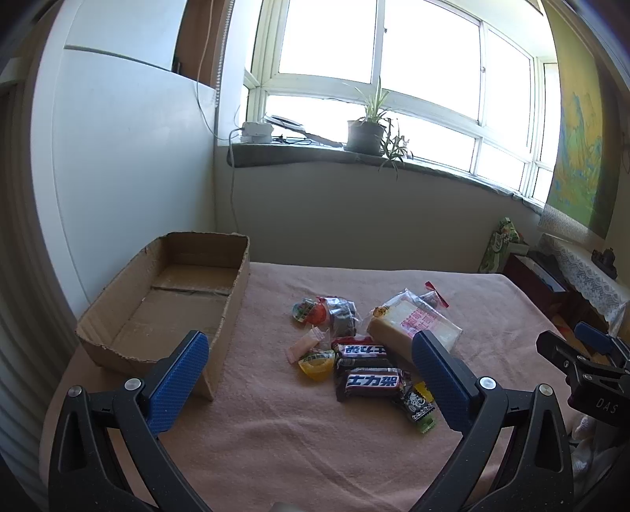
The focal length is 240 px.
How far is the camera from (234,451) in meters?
0.15

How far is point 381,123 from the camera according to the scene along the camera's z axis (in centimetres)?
72.7

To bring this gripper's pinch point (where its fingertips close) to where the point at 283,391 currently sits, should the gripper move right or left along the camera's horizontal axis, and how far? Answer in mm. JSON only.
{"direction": "left", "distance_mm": 26}

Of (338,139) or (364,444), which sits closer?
(364,444)

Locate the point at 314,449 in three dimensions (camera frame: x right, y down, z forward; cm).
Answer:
(0.3, 16.1, 16.2)

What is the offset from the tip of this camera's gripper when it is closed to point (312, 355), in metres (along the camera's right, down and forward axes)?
(0.002, 0.067, 0.119)

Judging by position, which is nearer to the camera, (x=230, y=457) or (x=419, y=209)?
(x=230, y=457)

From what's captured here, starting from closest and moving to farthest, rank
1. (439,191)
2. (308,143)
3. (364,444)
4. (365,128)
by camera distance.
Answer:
(364,444), (365,128), (439,191), (308,143)

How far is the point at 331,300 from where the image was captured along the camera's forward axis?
0.31 meters

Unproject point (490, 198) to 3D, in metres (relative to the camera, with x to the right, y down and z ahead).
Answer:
(0.765, -0.268, 0.794)

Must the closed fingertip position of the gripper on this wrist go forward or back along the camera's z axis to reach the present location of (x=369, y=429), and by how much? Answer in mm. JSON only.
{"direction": "forward", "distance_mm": 51}

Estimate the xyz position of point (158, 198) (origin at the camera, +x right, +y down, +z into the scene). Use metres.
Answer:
(-0.318, -0.131, 0.422)

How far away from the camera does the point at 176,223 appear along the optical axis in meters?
0.53

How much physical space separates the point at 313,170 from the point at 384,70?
113.5 centimetres

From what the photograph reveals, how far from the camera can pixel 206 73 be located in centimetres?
53.8

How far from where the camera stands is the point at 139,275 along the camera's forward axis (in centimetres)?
29.4

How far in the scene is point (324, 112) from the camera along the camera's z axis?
127.6cm

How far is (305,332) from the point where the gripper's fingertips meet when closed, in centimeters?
17.2

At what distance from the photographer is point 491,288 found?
0.42 meters

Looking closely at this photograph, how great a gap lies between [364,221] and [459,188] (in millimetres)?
419

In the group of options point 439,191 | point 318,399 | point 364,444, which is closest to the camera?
point 364,444

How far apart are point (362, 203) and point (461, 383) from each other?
78.1 cm

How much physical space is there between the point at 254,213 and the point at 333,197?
271mm

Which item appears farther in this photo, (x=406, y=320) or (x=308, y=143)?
(x=308, y=143)

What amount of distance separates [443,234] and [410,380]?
0.81m

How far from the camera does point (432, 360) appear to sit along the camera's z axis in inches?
3.25

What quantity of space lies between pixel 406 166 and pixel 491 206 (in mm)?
462
